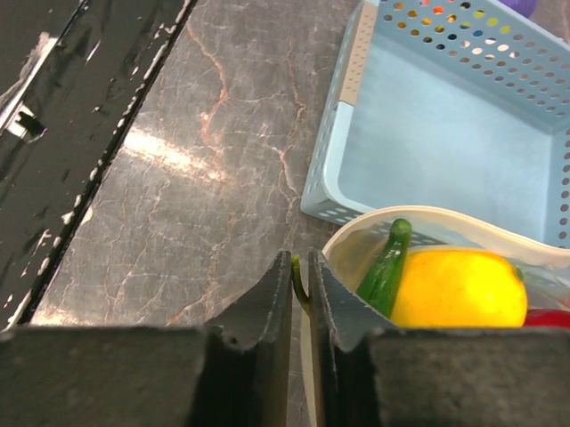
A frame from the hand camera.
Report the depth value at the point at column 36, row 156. 0.258 m
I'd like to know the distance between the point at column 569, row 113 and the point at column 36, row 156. 0.487 m
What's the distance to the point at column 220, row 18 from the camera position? 0.316 m
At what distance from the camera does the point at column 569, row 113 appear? 0.390 m
